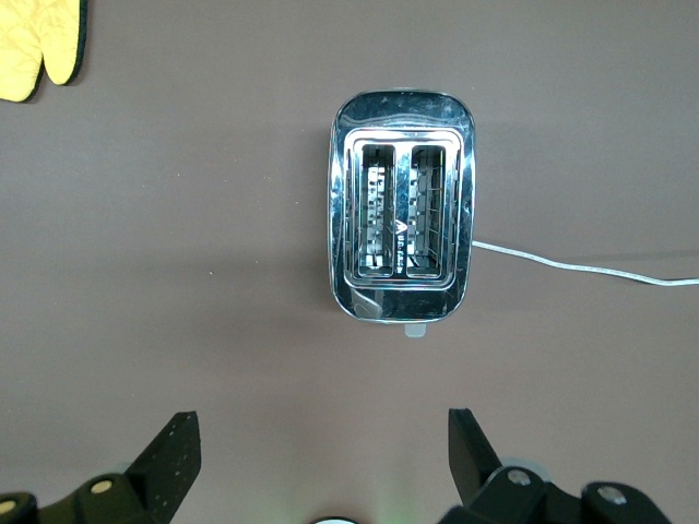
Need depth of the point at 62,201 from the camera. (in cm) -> 64.2 cm
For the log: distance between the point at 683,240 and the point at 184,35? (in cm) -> 78.8 cm
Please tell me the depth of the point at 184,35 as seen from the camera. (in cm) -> 60.1 cm
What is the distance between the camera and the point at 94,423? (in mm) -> 704 mm
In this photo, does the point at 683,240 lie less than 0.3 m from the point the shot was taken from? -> no
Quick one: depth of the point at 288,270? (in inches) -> 25.6 in
